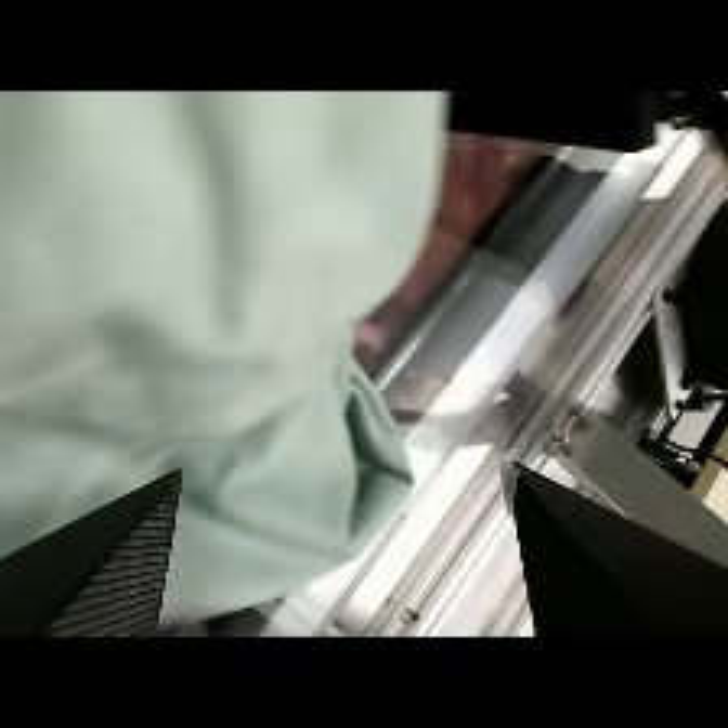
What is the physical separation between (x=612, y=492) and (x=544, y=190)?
0.545ft

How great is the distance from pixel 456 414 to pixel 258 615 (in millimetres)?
141

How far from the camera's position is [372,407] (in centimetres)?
34.6

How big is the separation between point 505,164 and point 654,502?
0.193 metres

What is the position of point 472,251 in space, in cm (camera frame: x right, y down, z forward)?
(6.7, -6.3, 39.3)

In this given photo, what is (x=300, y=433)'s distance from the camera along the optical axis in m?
0.293

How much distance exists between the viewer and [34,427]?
22.3cm

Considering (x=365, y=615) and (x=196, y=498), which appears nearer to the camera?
(x=196, y=498)

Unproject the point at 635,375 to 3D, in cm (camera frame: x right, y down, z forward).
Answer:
(20.4, -0.1, 54.0)

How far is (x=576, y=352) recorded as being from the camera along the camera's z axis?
47.6 centimetres

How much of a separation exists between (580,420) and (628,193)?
0.446ft

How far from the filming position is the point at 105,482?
9.85 inches

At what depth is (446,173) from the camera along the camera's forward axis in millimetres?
355

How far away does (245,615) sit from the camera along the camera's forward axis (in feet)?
1.136

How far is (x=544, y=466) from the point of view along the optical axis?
0.457 meters

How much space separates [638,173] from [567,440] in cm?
16.1

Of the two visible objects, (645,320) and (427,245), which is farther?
(645,320)

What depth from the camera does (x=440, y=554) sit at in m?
0.440

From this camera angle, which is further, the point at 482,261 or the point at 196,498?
the point at 482,261

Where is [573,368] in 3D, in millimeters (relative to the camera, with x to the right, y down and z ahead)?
(142, -5, 473)

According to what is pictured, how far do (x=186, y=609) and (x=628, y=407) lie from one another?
15.00 inches
